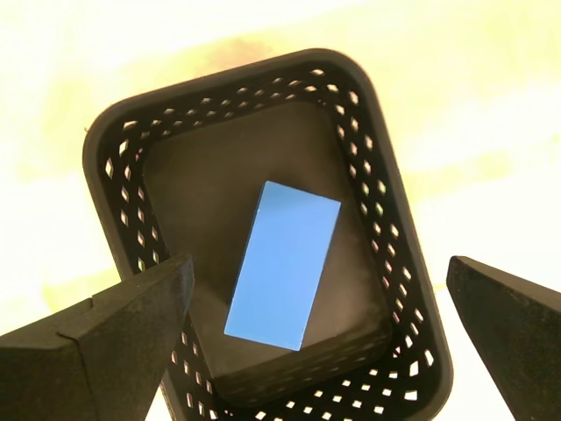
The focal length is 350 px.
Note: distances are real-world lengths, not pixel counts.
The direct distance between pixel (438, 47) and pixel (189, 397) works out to 256 mm.
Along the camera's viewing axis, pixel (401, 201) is 166 mm out.
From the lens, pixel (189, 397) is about 171 mm away.
